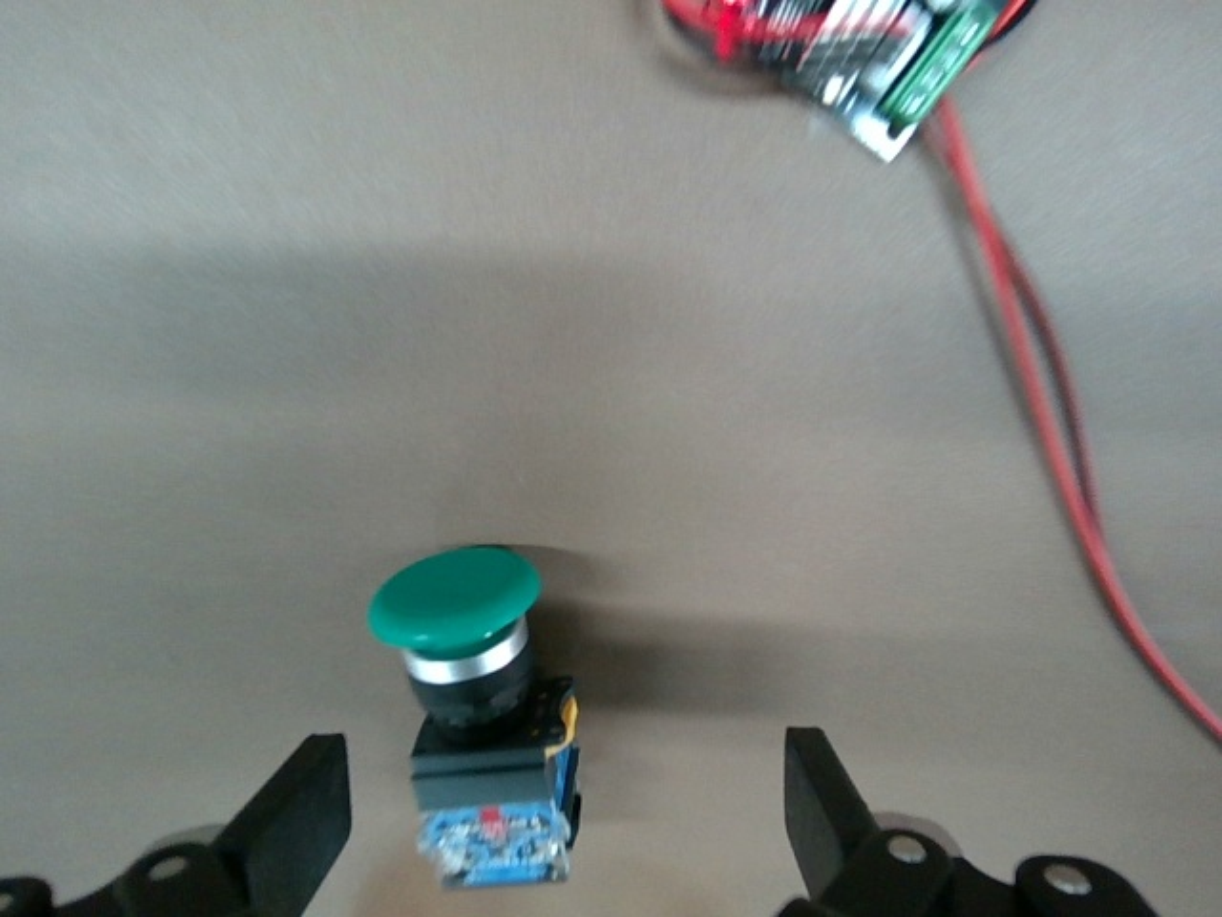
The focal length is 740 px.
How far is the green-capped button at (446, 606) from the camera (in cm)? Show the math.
Physical size ≈ 3.8 cm
Endpoints: (370, 628), (539, 580)
Size in the image = √((539 − 370)² + (628 − 580)²) = 176 px
Distance = focal length × physical size / size in the image = 740 × 3.8 / 176 = 16.0 cm
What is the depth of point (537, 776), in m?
0.171
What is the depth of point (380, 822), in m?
0.211
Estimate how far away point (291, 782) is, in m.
0.128
